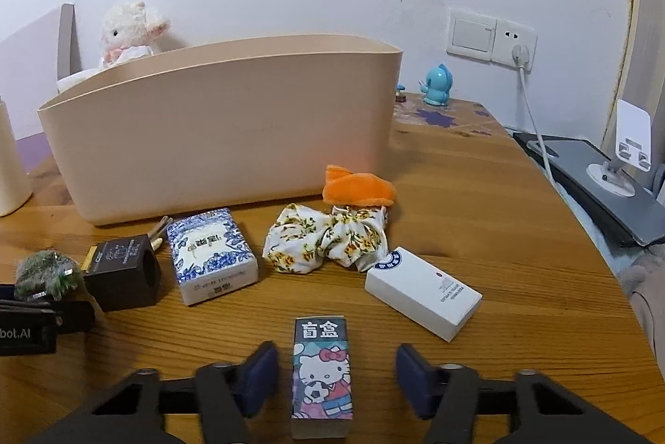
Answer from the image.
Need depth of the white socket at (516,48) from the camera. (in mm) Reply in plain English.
From the lens, the white socket at (516,48) is about 468 mm away.
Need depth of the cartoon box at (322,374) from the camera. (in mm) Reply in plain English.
From the lens, the cartoon box at (322,374) is about 133 mm away.
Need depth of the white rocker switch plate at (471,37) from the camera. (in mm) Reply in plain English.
From the lens, the white rocker switch plate at (471,37) is about 474 mm away.
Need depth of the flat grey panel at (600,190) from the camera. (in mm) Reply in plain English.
From the lens, the flat grey panel at (600,190) is about 409 mm away.
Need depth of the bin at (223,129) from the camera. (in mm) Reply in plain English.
From the lens, the bin at (223,129) is about 200 mm away.
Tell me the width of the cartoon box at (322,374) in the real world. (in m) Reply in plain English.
The cartoon box at (322,374) measures 0.023 m across.
